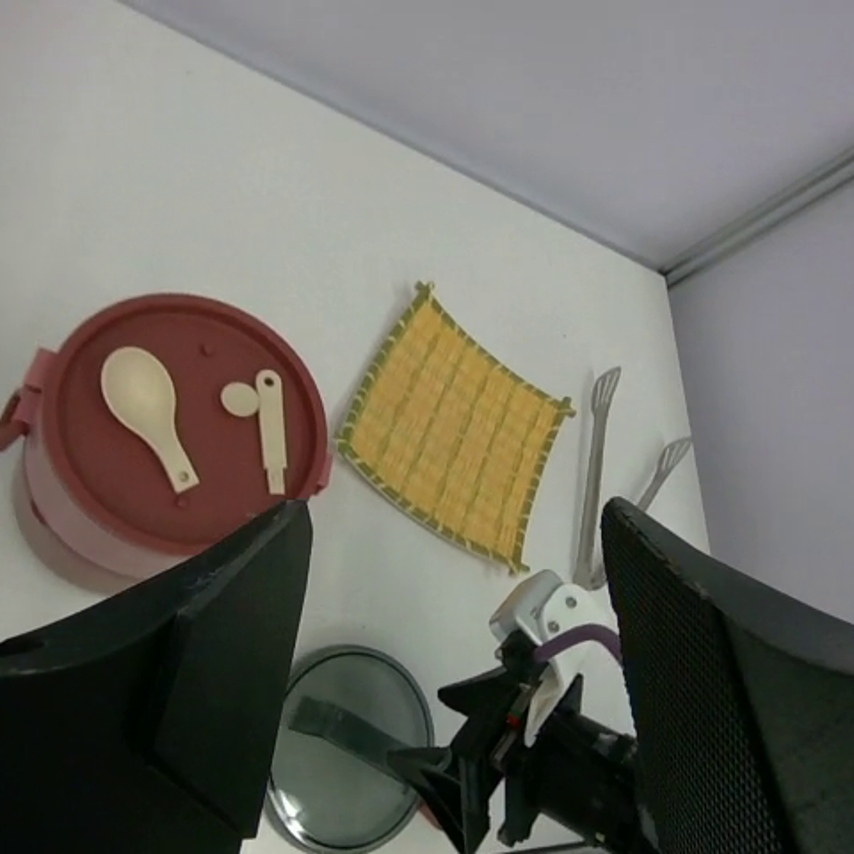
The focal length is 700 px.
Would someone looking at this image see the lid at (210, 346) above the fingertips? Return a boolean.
True.
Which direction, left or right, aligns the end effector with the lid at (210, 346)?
Hmm, left.
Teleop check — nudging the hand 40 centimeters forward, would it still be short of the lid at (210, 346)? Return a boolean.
False
